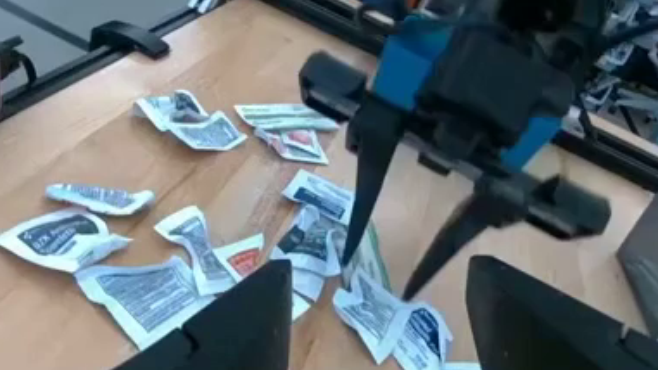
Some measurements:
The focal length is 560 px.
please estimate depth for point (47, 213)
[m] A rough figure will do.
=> 0.30 meters
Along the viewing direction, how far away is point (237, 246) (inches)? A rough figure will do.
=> 13 inches
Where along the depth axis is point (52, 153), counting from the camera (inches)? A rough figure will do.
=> 13 inches
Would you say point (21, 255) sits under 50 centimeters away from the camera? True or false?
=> true
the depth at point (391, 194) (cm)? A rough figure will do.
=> 45 centimeters
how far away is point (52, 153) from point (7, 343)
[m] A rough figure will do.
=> 0.14 meters
